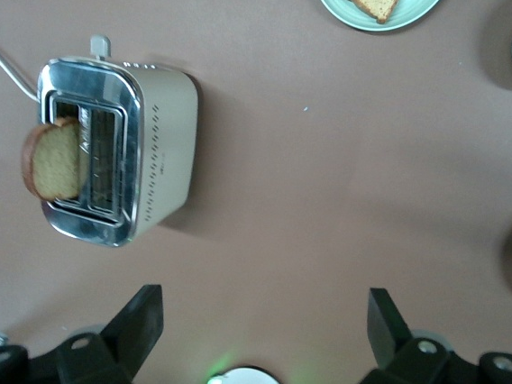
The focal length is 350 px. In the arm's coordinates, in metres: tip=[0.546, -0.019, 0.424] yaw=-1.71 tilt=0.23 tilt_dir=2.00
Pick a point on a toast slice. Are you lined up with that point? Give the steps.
Toast slice: at (50, 160)
Going straight down, the gripper lands at: (331, 159)
Gap right in the image ~ -0.334 m
Gap up in the image ~ 0.027 m
Image right, in the arm's axes = (cos(yaw), sin(yaw)) = (cos(-1.71), sin(-1.71)) = (-0.139, -0.990)
Image up, in the arm's axes = (-sin(yaw), cos(yaw)) = (0.990, -0.139)
Move = gap right * image right + gap up * image up = -0.334 * (-0.139, -0.990) + 0.027 * (0.990, -0.139) = (0.073, 0.327) m
Goal = tip + move = (0.546, -0.019) + (0.073, 0.327) = (0.619, 0.308) m
Distance to move = sqrt(0.073**2 + 0.327**2) = 0.335 m
Lined up (within 0.02 m)? 0.335 >= 0.02, so no
